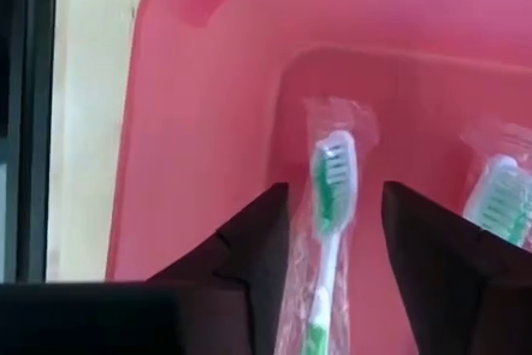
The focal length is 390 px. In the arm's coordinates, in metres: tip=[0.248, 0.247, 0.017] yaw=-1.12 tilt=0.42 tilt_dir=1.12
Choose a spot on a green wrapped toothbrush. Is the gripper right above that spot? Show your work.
Green wrapped toothbrush: pixel (334, 151)
Going straight down, the gripper lands at: (349, 196)
Gap right in the picture ~ -0.005 m
Gap up in the picture ~ 0.013 m
Picture right, in the arm's axes = (cos(yaw), sin(yaw)) = (cos(-1.12), sin(-1.12)) = (0.436, -0.900)
Picture up, in the arm's axes = (-sin(yaw), cos(yaw)) = (0.900, 0.436)
Move = gap right * picture right + gap up * picture up = -0.005 * (0.436, -0.900) + 0.013 * (0.900, 0.436) = (0.010, 0.010) m
Goal = tip + move = (0.248, 0.247) + (0.010, 0.010) = (0.258, 0.257) m
Length of the move = sqrt(0.010**2 + 0.010**2) = 0.014 m
Lined up (within 0.02 m)? 0.014 < 0.02, so yes
